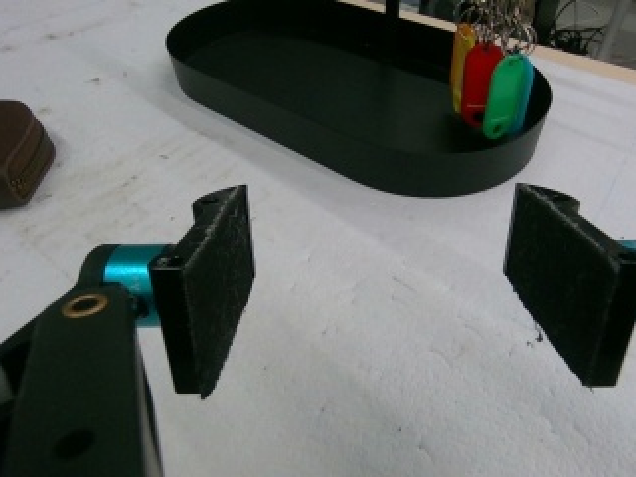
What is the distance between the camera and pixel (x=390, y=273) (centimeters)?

20.5 centimeters.

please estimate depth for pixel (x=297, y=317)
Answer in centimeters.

19.2 centimeters.

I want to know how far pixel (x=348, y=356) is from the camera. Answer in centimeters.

17.7 centimeters.

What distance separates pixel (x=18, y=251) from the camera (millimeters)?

231 millimeters.

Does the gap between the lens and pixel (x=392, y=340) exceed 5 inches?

Yes.

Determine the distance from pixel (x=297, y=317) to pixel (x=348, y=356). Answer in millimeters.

30 millimeters.

